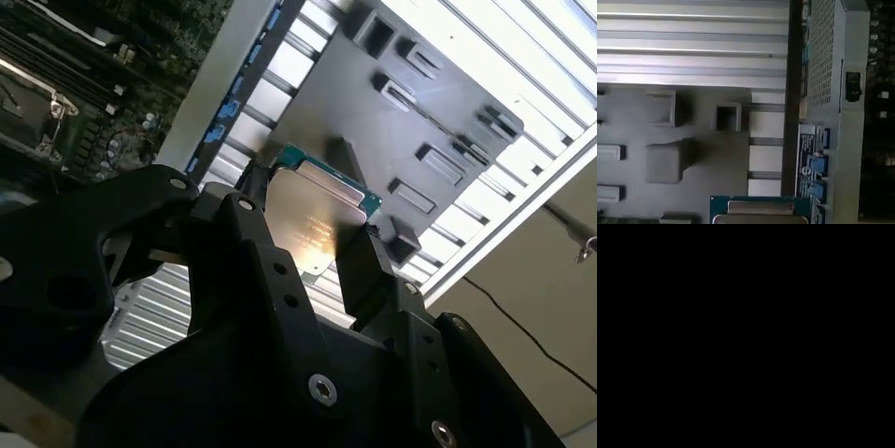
Q: Which is at a greater distance from the camera, point 855,56 or point 625,63?
A: Point 625,63.
Q: What's the z-distance of point 734,82 from the camera? (in cm) No need to be exact.
A: 41 cm or so.
Q: Distance of point 864,50 relative to point 699,121? (in cm) No need to be exact.
A: My estimate is 22 cm.
Q: Say how far point 734,82 is from point 853,126. (in cm) No need to be exact.
A: It comes to 20 cm.
